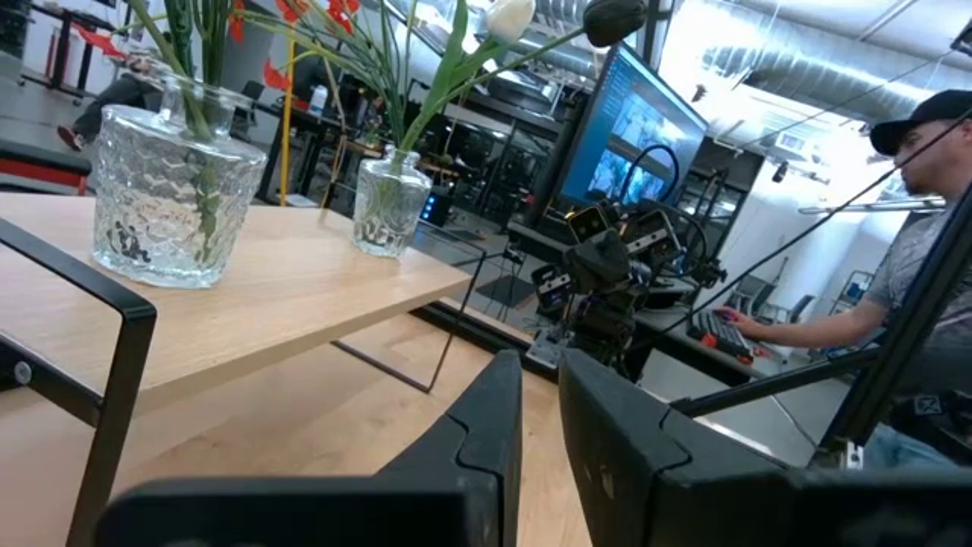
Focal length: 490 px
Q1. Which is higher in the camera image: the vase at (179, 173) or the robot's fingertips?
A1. In the camera image, the vase at (179, 173) appears higher than the robot's fingertips.

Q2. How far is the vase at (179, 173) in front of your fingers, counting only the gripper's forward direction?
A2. Something like 14.7 centimetres.

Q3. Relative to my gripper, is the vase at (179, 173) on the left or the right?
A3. Should be left.

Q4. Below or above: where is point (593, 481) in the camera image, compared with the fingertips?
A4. In the camera image, point (593, 481) is below the fingertips.

